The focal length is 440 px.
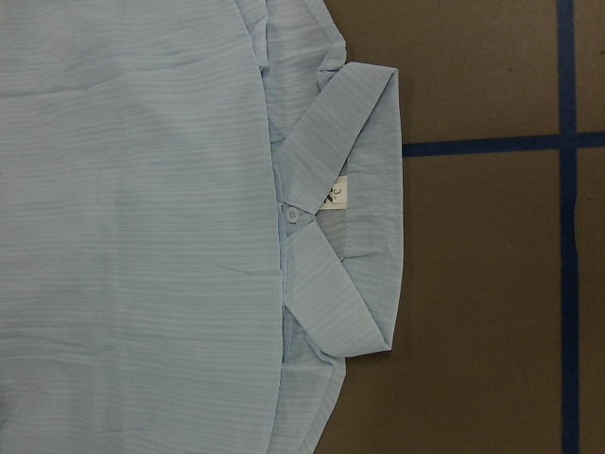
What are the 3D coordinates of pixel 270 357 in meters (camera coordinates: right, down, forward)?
(-0.025, 0.101, 0.335)

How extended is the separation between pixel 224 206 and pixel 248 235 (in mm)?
32

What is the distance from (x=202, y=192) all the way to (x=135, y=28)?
0.178 meters

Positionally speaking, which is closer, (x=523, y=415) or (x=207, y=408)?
(x=523, y=415)

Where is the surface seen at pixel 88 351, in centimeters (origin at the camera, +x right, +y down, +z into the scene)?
(-19.1, 11.2, 38.8)

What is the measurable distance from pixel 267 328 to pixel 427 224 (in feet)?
0.470

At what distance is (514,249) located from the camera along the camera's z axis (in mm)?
288

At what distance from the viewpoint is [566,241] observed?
27.9cm

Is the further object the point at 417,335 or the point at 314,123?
the point at 314,123

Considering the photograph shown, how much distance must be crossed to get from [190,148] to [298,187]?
0.342 feet

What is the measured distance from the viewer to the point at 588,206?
0.277 metres

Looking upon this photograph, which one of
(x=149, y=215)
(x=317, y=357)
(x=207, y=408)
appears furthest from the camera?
(x=149, y=215)

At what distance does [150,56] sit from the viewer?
15.77 inches

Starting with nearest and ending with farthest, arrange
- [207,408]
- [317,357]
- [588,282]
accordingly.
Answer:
[588,282], [317,357], [207,408]

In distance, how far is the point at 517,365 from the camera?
281 millimetres

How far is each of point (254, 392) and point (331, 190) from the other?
16.6cm

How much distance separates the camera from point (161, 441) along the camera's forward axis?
35.9cm

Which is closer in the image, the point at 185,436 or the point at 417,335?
the point at 417,335

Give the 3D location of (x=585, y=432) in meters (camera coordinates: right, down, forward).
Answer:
(0.173, 0.127, 0.266)

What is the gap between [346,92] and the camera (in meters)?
0.326

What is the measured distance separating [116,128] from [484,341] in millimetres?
354

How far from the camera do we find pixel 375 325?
1.001 ft

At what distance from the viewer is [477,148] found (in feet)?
0.989
